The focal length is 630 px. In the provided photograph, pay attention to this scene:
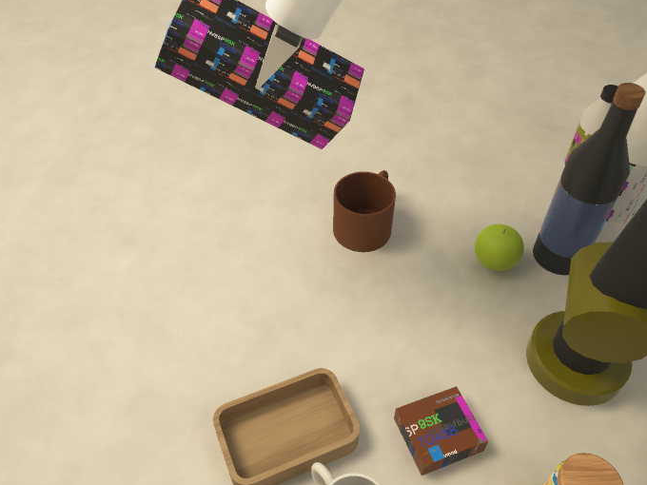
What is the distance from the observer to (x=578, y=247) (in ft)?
2.90

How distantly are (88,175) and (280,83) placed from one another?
1.908 ft

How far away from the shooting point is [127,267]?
0.94m

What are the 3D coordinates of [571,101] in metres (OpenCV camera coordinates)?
(0.473, -0.270, 1.202)

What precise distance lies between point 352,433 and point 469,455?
0.14 meters

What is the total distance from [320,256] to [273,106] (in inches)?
13.92

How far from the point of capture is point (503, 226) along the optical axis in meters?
0.91

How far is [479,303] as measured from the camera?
89.9 centimetres

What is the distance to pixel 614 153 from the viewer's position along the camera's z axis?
77.2cm

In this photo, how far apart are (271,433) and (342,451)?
0.297ft

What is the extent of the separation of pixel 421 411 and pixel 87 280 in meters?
0.51

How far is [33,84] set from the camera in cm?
123.9

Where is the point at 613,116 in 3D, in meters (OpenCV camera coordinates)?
(0.343, -0.149, 0.747)

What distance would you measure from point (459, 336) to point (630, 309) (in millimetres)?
246

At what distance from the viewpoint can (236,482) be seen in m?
0.70

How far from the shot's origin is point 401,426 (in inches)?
29.97

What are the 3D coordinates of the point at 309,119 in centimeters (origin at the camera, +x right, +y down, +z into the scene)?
(-1.4, -12.8, 64.8)

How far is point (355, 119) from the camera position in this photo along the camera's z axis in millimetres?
1167
